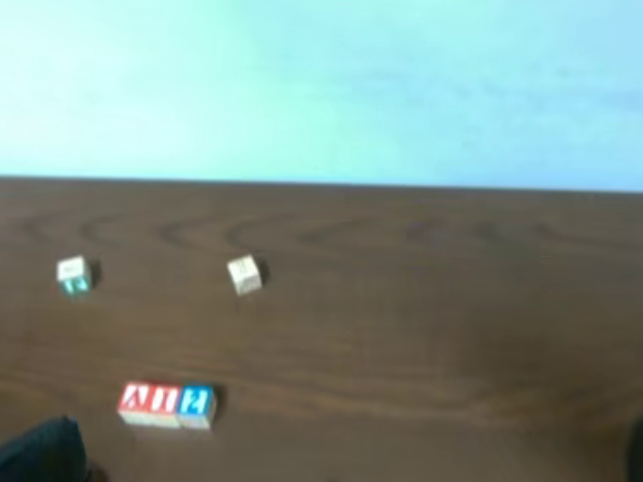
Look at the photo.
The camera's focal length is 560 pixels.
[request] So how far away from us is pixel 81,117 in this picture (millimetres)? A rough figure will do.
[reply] 802
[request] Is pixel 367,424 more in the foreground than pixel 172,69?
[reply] yes
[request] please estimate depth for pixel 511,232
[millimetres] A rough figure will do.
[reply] 714
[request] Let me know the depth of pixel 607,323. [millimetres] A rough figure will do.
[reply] 612
